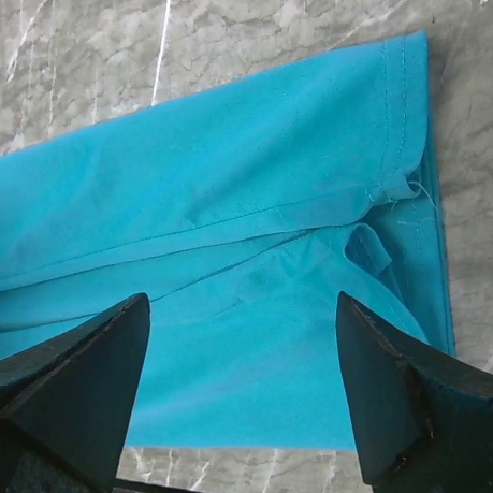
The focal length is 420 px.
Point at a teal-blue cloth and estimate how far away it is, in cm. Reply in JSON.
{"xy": [252, 198], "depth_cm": 22.7}
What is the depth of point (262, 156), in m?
0.22
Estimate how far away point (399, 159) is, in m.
0.20
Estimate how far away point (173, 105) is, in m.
0.24
